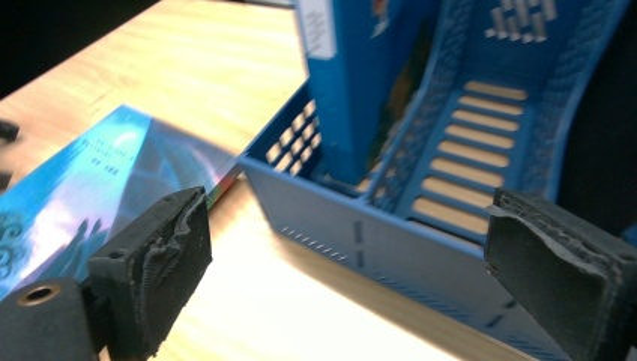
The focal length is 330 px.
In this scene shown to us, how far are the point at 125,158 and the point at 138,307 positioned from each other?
0.283 m

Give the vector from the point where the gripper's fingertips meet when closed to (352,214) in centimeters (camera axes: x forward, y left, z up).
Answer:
(6.3, -1.0, -0.9)

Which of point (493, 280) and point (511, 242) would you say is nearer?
point (511, 242)

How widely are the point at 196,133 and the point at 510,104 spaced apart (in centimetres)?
33.0

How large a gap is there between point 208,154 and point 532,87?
0.320 meters

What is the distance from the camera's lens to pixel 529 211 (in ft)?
0.260

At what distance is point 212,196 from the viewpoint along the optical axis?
0.891ft

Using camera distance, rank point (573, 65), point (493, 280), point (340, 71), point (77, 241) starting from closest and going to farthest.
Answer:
point (493, 280) → point (340, 71) → point (573, 65) → point (77, 241)

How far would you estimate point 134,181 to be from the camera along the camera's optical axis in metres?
0.283

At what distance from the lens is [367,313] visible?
0.733 ft

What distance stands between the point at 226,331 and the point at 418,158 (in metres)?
0.204

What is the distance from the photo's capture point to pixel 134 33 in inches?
21.13

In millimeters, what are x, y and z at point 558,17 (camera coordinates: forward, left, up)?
(273, -204, 139)

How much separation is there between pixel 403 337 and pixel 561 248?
0.167 metres

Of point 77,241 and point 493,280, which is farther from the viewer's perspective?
point 77,241

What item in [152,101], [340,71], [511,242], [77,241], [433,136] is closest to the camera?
[511,242]

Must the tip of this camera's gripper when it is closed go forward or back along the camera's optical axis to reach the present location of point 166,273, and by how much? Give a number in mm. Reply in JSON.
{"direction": "back", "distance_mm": 43}

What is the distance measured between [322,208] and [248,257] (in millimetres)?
102

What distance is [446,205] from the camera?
26.3cm

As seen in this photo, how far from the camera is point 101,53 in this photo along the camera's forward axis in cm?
50.9

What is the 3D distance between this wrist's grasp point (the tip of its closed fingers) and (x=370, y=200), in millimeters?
71

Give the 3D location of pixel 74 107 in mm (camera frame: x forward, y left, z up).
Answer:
(426, 320, 97)

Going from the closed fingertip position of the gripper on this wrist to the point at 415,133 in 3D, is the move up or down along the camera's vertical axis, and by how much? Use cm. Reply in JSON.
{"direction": "up", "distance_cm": 4.3}

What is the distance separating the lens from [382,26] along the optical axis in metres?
0.210

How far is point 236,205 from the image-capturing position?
294 millimetres

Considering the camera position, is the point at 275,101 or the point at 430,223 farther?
the point at 275,101

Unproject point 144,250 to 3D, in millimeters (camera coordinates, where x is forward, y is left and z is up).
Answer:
(64, 34, -14)
